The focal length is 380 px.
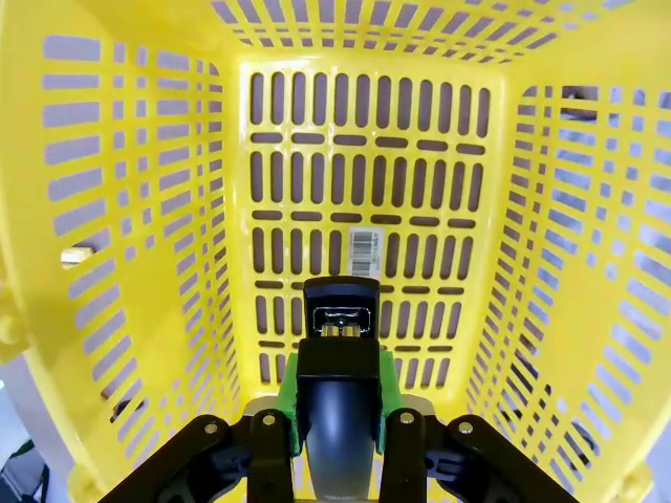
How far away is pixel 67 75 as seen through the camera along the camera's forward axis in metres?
0.092

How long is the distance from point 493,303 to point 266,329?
0.174 meters

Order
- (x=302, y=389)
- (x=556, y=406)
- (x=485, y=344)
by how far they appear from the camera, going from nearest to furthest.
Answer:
(x=302, y=389) → (x=556, y=406) → (x=485, y=344)

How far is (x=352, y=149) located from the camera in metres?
0.242

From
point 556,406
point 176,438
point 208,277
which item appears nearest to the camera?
point 176,438

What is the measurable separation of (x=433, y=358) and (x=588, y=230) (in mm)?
177

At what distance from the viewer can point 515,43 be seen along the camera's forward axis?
159 millimetres

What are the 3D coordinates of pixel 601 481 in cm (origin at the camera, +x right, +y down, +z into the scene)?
(13.2, 10.9, 13.3)

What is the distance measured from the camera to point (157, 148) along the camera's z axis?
15.6 centimetres

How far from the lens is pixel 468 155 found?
0.241 metres

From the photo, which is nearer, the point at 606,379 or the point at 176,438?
the point at 176,438

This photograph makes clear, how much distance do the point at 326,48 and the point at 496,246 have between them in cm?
17.6

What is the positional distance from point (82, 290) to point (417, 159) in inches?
8.23

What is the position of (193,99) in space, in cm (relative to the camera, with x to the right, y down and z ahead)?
(-7.6, -8.7, 18.1)

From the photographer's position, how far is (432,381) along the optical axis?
12.29 inches

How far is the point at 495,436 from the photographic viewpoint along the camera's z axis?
0.095 meters

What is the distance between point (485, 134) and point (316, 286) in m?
0.169

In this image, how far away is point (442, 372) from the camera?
309mm

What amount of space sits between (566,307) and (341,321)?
0.126m

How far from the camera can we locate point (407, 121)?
23.4 centimetres

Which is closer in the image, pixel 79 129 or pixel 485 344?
pixel 79 129

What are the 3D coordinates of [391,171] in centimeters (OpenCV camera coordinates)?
(3.7, -6.0, 24.7)

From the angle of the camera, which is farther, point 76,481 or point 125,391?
point 125,391
